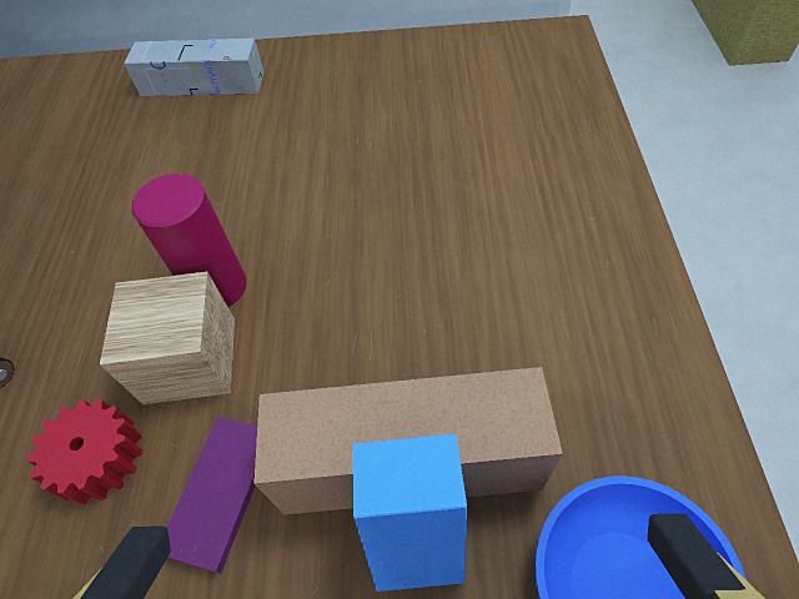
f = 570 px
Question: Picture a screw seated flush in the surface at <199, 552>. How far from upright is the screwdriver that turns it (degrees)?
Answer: 0

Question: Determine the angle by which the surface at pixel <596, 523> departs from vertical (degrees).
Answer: 54

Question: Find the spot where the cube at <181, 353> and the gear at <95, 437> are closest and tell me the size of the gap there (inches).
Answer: 0.4

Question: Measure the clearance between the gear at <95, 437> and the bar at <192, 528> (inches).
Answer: 1.3

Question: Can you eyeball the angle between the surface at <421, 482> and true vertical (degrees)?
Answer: 80

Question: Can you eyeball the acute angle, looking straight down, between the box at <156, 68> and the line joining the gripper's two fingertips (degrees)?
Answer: 4

